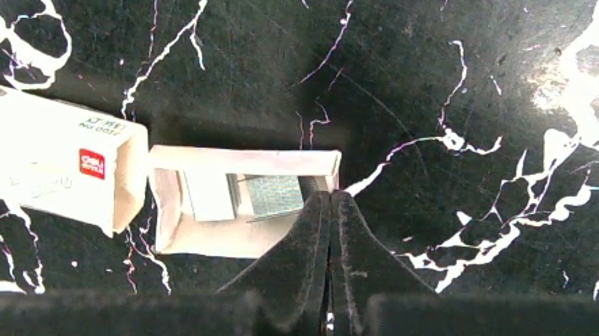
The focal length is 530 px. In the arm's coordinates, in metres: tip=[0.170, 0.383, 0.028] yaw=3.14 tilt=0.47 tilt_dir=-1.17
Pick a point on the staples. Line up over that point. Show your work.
Staples: at (266, 198)
Spot straight below the gripper: (338, 188)
Gap right in the picture ≈ -0.021 m
Gap up in the picture ≈ -0.003 m
Picture right, in the arm's axes = (cos(yaw), sin(yaw)) = (cos(3.14), sin(3.14)) = (-1.000, 0.002)
Picture up, in the arm's axes = (-sin(yaw), cos(yaw)) = (-0.002, -1.000)
Move = gap right * picture right + gap up * picture up = -0.021 * (-1.000, 0.002) + (-0.003) * (-0.002, -1.000) = (0.021, 0.003) m
Goal = tip + move = (0.170, 0.383) + (0.021, 0.003) = (0.191, 0.386) m
Length of the move = sqrt(0.021^2 + 0.003^2) = 0.021 m
Lined up before the move (within 0.02 m)? 0.021 >= 0.02, so no
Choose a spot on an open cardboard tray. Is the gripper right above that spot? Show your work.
Open cardboard tray: at (228, 237)
Spot straight below the gripper: (338, 188)
Gap right in the picture ≈ -0.032 m
Gap up in the picture ≈ -0.015 m
Picture right, in the arm's axes = (cos(yaw), sin(yaw)) = (cos(3.14), sin(3.14)) = (-1.000, 0.002)
Picture up, in the arm's axes = (-sin(yaw), cos(yaw)) = (-0.002, -1.000)
Move = gap right * picture right + gap up * picture up = -0.032 * (-1.000, 0.002) + (-0.015) * (-0.002, -1.000) = (0.032, 0.015) m
Goal = tip + move = (0.170, 0.383) + (0.032, 0.015) = (0.202, 0.398) m
Length of the move = sqrt(0.032^2 + 0.015^2) = 0.035 m
Lined up (within 0.02 m)? 0.035 >= 0.02, so no
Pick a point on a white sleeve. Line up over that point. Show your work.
White sleeve: at (38, 156)
Spot straight below the gripper: (338, 188)
Gap right in the picture ≈ -0.082 m
Gap up in the picture ≈ 0.013 m
Picture right, in the arm's axes = (cos(yaw), sin(yaw)) = (cos(3.14), sin(3.14)) = (-1.000, 0.002)
Picture up, in the arm's axes = (-sin(yaw), cos(yaw)) = (-0.002, -1.000)
Move = gap right * picture right + gap up * picture up = -0.082 * (-1.000, 0.002) + 0.013 * (-0.002, -1.000) = (0.082, -0.013) m
Goal = tip + move = (0.170, 0.383) + (0.082, -0.013) = (0.252, 0.370) m
Length of the move = sqrt(0.082^2 + (-0.013)^2) = 0.083 m
Lined up before the move (within 0.02 m)? 0.083 >= 0.02, so no
